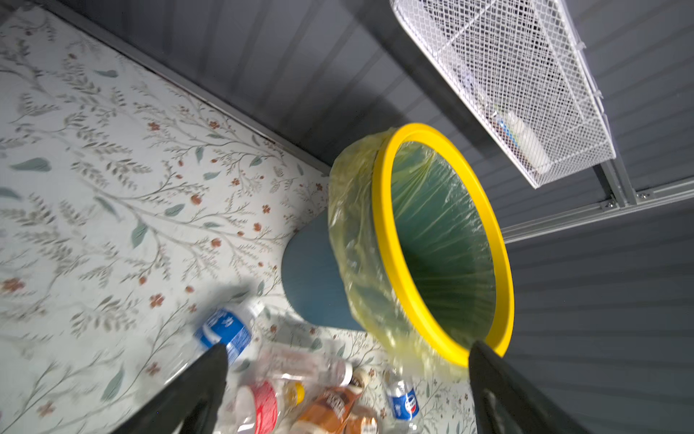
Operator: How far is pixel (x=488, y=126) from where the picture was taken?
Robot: 335 mm
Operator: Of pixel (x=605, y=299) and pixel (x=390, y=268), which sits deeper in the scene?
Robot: pixel (x=605, y=299)
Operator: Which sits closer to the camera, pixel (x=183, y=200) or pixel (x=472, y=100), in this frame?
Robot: pixel (x=472, y=100)
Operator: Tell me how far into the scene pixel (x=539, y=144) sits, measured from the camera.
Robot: 390 mm
